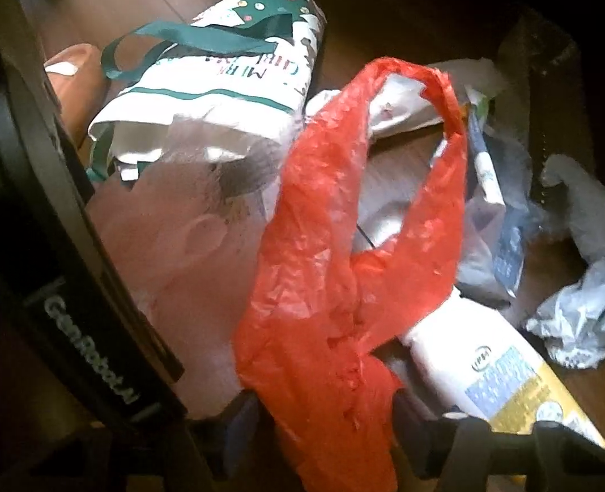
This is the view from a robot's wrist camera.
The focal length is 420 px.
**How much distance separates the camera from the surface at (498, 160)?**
Maybe 21.9 centimeters.

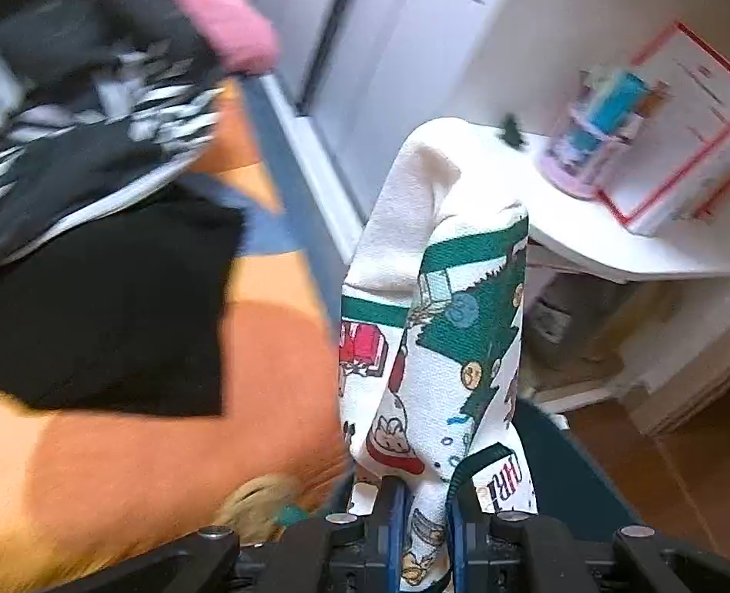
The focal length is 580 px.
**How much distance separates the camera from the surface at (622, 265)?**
Maybe 68.3 centimeters.

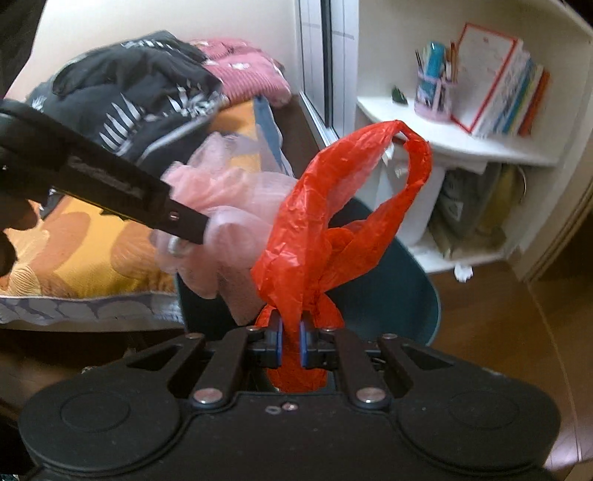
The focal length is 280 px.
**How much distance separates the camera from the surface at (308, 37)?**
Maybe 106.4 centimeters.

